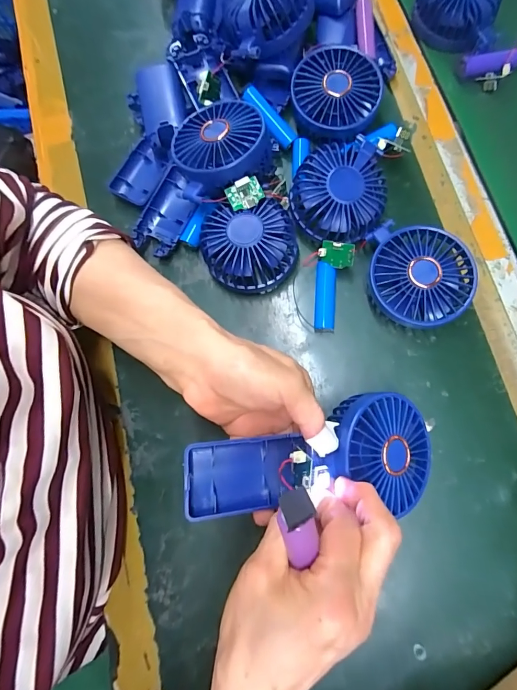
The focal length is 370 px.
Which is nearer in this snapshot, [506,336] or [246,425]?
[246,425]

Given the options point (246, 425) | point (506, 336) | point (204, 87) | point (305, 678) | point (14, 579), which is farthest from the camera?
point (204, 87)

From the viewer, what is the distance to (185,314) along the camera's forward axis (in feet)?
0.822

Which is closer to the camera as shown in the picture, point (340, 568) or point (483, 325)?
point (340, 568)

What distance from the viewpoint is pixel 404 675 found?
292 mm

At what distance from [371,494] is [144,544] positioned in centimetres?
21.0

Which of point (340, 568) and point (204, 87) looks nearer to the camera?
point (340, 568)

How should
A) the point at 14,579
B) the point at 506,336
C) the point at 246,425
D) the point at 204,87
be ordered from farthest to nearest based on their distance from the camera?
the point at 204,87, the point at 506,336, the point at 246,425, the point at 14,579

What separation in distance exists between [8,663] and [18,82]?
4.726 feet

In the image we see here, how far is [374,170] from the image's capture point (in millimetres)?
311

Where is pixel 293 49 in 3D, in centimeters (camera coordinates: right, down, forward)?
(3.7, -30.1, 35.2)

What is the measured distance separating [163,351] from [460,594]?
30.0 cm

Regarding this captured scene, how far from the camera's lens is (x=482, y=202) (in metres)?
0.335

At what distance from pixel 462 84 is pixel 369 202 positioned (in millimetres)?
215

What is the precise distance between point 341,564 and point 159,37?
0.545 meters

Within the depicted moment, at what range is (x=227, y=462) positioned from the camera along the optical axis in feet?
0.829

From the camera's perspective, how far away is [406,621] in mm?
301

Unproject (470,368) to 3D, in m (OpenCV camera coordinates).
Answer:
(0.189, 0.019, 0.311)

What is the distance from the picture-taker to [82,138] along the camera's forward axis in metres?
0.415

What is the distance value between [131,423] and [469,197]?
385mm

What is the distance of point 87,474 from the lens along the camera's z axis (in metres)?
0.266

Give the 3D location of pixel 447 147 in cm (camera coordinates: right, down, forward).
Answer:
(19.7, -20.6, 35.0)

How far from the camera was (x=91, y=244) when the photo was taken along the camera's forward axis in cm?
28.3
